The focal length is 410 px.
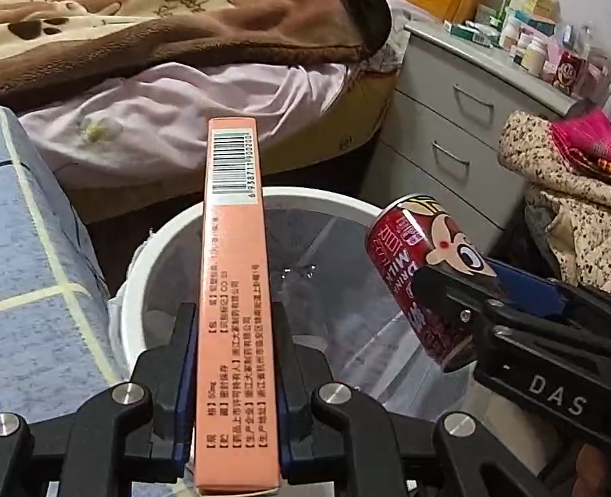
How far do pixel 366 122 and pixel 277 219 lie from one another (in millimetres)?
647

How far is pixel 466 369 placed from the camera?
254 mm

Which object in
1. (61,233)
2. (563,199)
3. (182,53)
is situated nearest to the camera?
(61,233)

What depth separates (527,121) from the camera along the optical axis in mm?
582

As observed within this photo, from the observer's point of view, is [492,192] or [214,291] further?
[492,192]

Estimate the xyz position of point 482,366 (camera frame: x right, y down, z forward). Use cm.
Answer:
(5.9, 3.9, 12.2)

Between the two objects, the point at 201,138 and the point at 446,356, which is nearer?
the point at 446,356

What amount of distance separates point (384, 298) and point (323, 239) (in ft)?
0.240

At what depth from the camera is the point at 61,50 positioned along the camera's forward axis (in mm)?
459

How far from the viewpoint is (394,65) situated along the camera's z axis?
2.759 ft

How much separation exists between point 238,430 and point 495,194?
0.826 metres

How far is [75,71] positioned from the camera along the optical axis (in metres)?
0.468

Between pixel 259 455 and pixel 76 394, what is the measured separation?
144 millimetres

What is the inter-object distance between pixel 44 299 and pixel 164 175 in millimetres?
396

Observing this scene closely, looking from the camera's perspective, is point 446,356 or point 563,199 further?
point 563,199

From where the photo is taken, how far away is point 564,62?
2.101 ft

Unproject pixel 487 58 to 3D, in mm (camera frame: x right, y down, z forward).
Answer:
(374, -355, 692)

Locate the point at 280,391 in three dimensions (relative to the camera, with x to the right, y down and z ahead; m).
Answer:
(-0.005, 0.031, 0.085)

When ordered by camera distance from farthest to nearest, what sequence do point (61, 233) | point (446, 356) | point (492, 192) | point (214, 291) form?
point (492, 192), point (61, 233), point (446, 356), point (214, 291)

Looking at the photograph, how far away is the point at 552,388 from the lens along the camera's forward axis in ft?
0.333

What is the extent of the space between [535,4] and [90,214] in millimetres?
1156

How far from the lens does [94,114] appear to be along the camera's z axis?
0.488 m

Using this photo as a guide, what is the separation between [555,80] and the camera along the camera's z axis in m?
0.672
